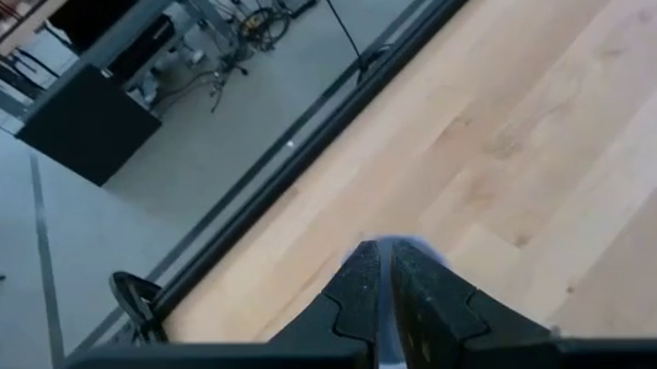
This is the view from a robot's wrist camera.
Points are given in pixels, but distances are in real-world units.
Q: distance between the spot at pixel (x=445, y=62) and the spot at pixel (x=128, y=99)?
About 99.4 in.
Need depth of the spot at pixel (x=437, y=247) from the camera.
About 14.0 in.
Does the spot at pixel (x=41, y=161) lie farther from the camera than the spot at pixel (x=106, y=70)? (Y/N)
Y.
What's the camera-distance offset of the spot at pixel (x=445, y=62) beyond the spot at pixel (x=492, y=107)?
About 2.6 in.
